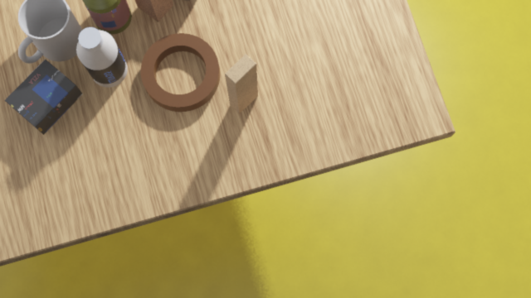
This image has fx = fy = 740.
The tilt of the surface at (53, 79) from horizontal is 0 deg.
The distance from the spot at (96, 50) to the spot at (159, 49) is 118 mm.
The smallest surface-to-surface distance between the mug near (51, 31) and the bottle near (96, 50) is 27 mm.
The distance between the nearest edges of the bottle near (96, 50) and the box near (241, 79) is 161 mm.
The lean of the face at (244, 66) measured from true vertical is 89 deg.
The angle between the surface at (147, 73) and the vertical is 90 deg.
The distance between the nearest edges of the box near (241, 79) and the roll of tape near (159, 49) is 29 mm.
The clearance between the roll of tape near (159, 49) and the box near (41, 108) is 91 mm.
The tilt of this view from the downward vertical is 14 deg.
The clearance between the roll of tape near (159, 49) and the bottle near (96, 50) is 24 mm.
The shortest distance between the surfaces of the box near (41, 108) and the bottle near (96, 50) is 25 mm.
